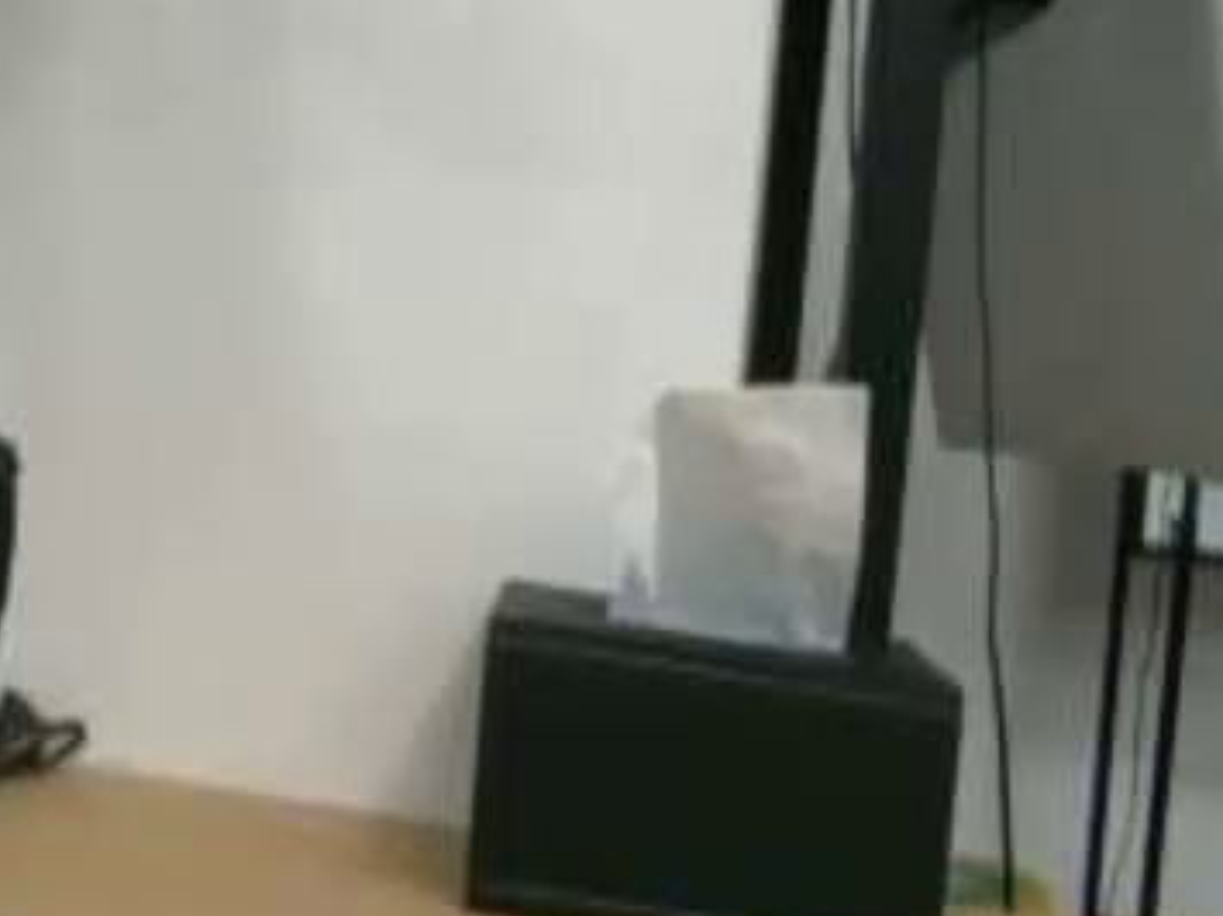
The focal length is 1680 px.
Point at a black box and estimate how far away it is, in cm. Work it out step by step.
Position in the image: (680, 783)
Edges: (481, 743), (948, 813)
Size in the image = √((948 - 481)² + (813 - 743)²) = 472 px
Real size ≈ 19.6 cm
Depth = focal length × real size / size in the image = 1680 × 19.6 / 472 = 69.8 cm
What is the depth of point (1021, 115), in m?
1.886
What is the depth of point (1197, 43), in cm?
170.1
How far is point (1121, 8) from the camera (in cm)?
174.6
